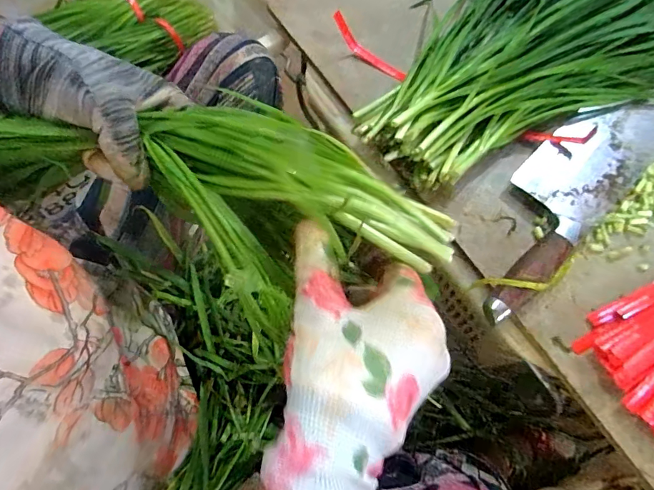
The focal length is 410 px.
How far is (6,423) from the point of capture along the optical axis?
205 millimetres

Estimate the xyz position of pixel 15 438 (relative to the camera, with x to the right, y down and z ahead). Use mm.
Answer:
(-168, 105, 208)

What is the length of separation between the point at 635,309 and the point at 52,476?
458mm

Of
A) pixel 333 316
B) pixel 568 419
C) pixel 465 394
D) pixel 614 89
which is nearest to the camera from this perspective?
pixel 333 316

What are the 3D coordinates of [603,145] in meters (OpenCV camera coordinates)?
(0.280, -0.102, 0.449)

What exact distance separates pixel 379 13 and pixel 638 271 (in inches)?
16.76

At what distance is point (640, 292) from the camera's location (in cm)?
39.7

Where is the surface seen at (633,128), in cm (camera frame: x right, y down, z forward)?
(32.0, -12.3, 46.5)

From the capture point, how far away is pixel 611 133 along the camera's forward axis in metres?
0.46

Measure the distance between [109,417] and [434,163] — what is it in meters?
0.35

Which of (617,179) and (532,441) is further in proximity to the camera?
(532,441)

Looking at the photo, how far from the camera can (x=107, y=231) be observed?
0.39 m

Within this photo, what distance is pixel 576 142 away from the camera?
1.460 feet

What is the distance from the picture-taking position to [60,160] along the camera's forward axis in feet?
0.95

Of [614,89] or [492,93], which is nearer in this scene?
[492,93]

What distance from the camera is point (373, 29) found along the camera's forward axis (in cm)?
54.9

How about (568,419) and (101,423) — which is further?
(568,419)

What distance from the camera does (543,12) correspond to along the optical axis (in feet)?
1.53

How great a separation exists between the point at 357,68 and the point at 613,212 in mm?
318

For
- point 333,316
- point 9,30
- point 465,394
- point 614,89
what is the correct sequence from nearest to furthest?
1. point 333,316
2. point 9,30
3. point 614,89
4. point 465,394

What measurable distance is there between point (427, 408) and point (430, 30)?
1.485 ft

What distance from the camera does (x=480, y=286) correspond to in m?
0.40

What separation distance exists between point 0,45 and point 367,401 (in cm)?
31.4
